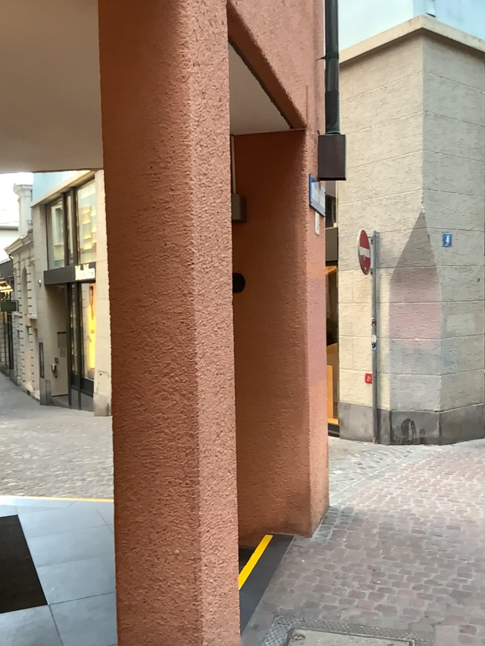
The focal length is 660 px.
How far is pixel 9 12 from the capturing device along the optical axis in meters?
2.49

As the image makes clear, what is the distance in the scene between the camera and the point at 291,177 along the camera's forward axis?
4.35m

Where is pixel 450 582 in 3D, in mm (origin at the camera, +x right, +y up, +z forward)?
(1161, -1456, 3686)

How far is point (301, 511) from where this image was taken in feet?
14.8

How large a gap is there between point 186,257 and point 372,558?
2.72m

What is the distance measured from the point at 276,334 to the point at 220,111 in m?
2.35

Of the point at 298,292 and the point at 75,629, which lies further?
the point at 298,292

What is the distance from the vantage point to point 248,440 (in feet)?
15.1

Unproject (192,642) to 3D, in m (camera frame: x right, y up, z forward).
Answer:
(-0.16, -1.02, 2.11)

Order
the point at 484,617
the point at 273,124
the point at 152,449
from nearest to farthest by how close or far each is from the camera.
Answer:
1. the point at 152,449
2. the point at 484,617
3. the point at 273,124

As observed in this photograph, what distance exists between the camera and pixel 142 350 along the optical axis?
2.07m

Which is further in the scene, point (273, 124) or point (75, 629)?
point (273, 124)

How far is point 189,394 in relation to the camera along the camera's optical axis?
2.15 metres

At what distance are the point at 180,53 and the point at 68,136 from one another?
248cm

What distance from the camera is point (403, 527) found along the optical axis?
4702mm

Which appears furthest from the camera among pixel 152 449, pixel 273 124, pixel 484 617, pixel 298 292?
pixel 298 292

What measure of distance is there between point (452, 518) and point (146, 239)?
387cm

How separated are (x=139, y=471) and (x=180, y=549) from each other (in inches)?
11.3

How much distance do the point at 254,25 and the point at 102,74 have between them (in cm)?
124

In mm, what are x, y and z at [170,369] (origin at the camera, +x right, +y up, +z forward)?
(-228, -147, 2103)

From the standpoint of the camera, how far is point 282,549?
4192 mm

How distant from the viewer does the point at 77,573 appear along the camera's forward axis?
162 inches

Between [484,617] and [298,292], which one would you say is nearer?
[484,617]
